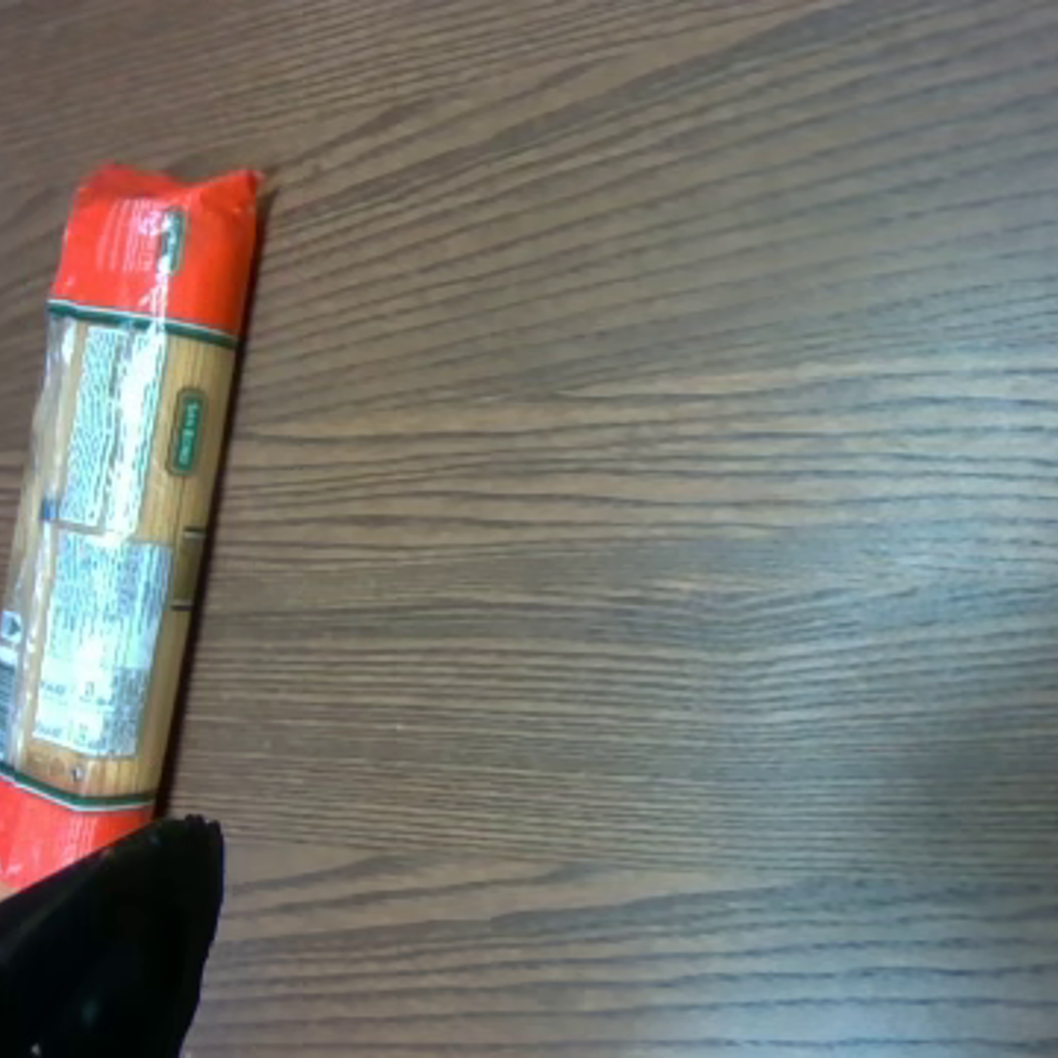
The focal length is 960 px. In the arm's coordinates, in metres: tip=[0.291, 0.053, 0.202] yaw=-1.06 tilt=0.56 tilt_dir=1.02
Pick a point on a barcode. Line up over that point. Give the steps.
Barcode: pixel (4, 680)
Spot straight below the gripper: (872, 675)
Error right in the image ≈ -0.333 m
Error up in the image ≈ -0.013 m
Image right, in the arm's axes = (cos(yaw), sin(yaw)) = (cos(-1.06), sin(-1.06)) = (0.489, -0.872)
Image up, in the arm's axes = (-sin(yaw), cos(yaw)) = (0.872, 0.489)
Move = error right × image right + error up × image up = -0.333 × (0.489, -0.872) + (-0.013) × (0.872, 0.489) = (-0.174, 0.284) m
Target = tip + move = (0.291, 0.053) + (-0.174, 0.284) = (0.117, 0.337) m
Length of the move = √((-0.174)² + 0.284²) = 0.333 m
Lined up already (within 0.02 m)? 0.333 ≥ 0.02, so no
